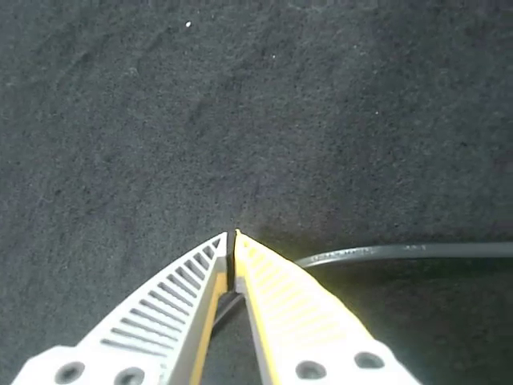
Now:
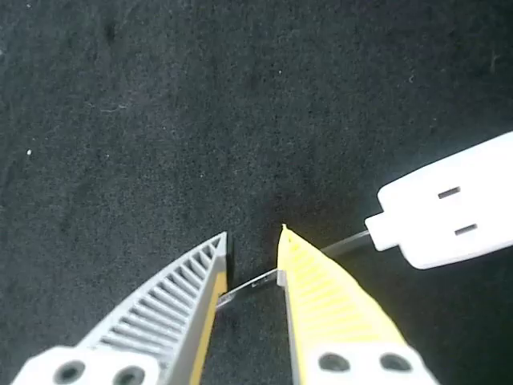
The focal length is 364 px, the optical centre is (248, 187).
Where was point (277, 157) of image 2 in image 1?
[475, 124]
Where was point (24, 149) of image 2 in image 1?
[183, 20]
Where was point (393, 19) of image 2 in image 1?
out of view
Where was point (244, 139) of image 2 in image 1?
[444, 90]
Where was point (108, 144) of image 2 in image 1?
[279, 45]
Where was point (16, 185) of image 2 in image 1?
[159, 55]
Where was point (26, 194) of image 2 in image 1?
[167, 68]
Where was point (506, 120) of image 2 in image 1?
out of view
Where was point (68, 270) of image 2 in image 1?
[180, 162]
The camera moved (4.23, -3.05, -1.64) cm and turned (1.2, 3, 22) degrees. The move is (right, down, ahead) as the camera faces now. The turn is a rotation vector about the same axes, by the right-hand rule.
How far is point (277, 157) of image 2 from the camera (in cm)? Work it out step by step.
In image 1: (475, 124)
Lens distortion: small
Without the rotation = (475, 124) rotated by (-1.2, -3, -22) degrees = (412, 59)
Shift in x = 412 - 277 = 135 px
Pixels from centre = 412 - 248 = 164 px
Depth = (focal length * move right - pixels from centre * move ahead) / shift = (364 * 4.23 - 164 * (-1.64)) / 135 = (1539.72 - (-268.96)) / 135 = 1808.68 / 135 = 13.4 cm
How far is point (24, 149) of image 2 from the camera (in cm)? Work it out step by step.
In image 1: (183, 20)
Lens distortion: small
Without the rotation = (183, 20) rotated by (-1.2, -3, -22) degrees = (107, 67)
Shift in x = 107 - 24 = 83 px
Pixels from centre = 107 - 248 = -141 px
Depth = (focal length * move right - pixels from centre * move ahead) / shift = (364 * 4.23 - (-141) * (-1.64)) / 83 = (1539.72 - 231.24) / 83 = 1308.48 / 83 = 15.8 cm
